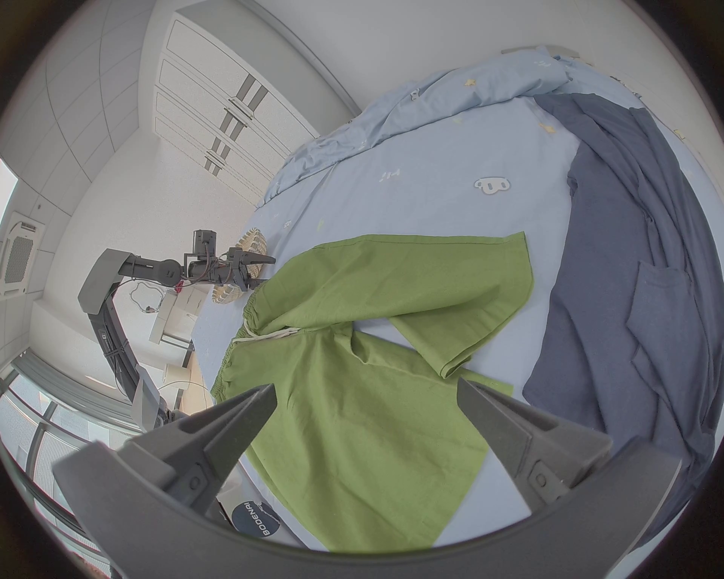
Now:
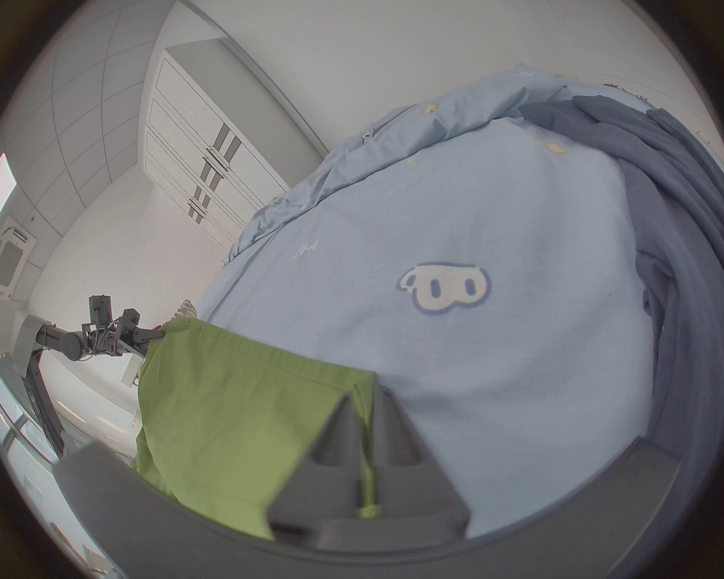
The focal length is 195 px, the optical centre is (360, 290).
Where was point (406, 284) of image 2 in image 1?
[477, 185]
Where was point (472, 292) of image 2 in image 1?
[504, 186]
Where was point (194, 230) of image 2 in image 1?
[212, 182]
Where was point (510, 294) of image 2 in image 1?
[518, 187]
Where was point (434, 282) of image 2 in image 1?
[489, 184]
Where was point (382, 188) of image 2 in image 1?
[440, 138]
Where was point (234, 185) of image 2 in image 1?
[258, 133]
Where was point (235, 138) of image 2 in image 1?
[262, 87]
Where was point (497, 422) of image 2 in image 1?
[519, 218]
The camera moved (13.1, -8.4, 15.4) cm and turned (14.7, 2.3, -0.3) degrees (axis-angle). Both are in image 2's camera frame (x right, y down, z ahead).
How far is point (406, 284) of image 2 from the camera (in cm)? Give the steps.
Same point in image 1: (477, 185)
Lens distortion: too large to triangulate
Depth by eye ≈ 12.6 cm
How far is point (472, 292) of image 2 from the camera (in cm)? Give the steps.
Same point in image 1: (504, 186)
Lens distortion: too large to triangulate
Depth by eye ≈ 9.4 cm
